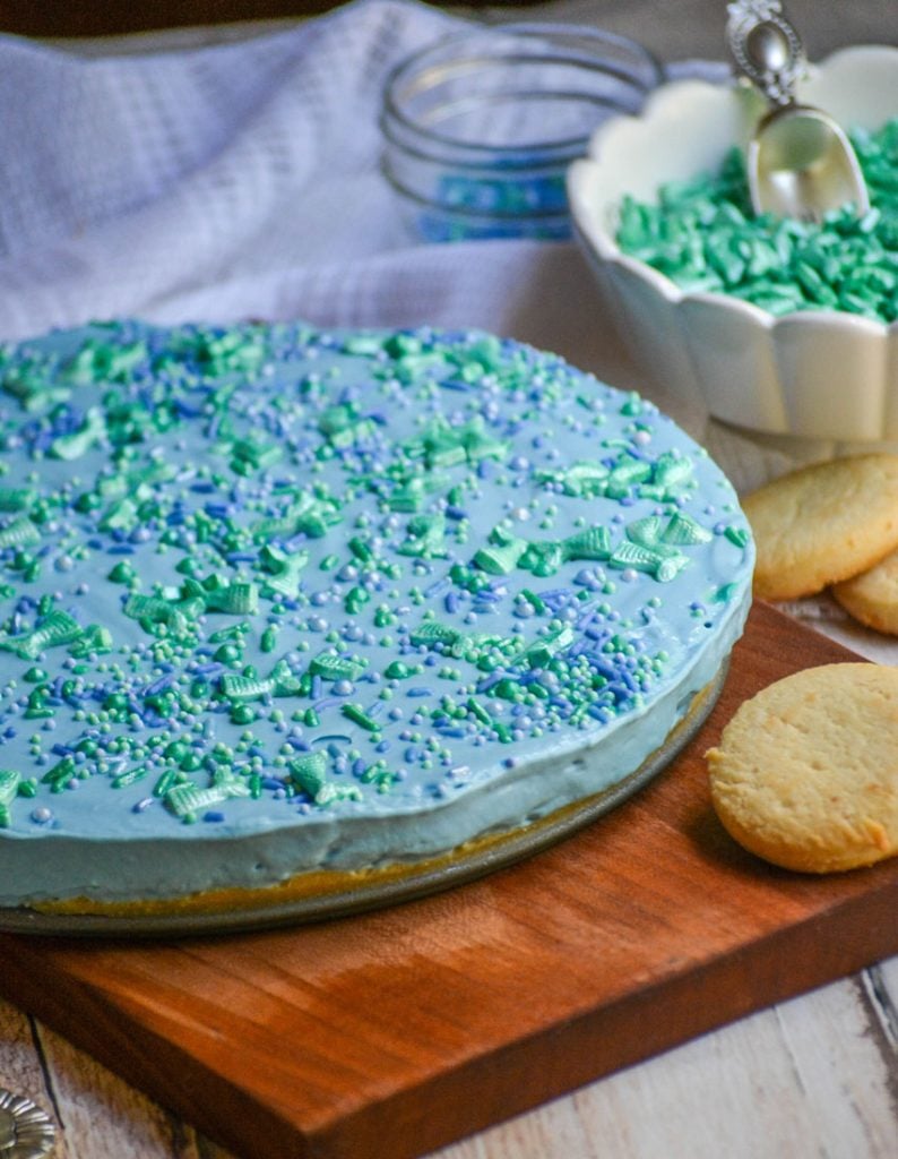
[INFO] the glass jar depth from viewpoint: 68.6 cm.
[INFO] the glass jar - width: 7.7 cm.
